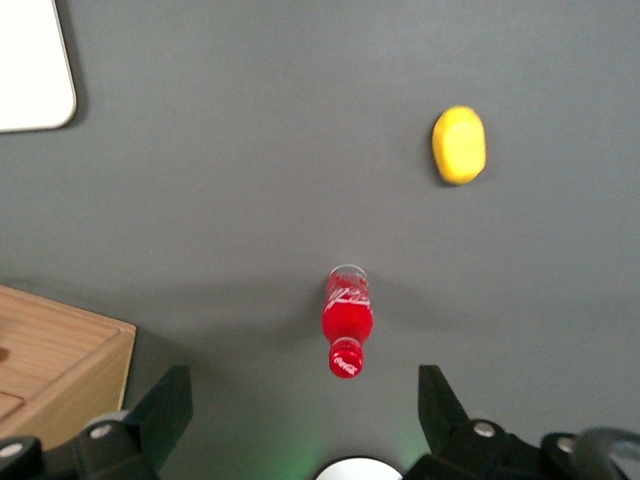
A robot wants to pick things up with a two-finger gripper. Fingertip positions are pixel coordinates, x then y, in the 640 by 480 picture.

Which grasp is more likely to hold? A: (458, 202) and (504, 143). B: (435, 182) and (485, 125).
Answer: B

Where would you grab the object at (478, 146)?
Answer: [[423, 152], [485, 140]]

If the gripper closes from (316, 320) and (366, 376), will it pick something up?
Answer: Yes

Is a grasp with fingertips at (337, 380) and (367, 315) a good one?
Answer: Yes

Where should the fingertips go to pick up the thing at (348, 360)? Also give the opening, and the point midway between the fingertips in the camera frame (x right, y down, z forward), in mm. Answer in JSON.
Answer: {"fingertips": [[316, 346], [373, 345]], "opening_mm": 49, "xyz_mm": [18, 91, 334]}

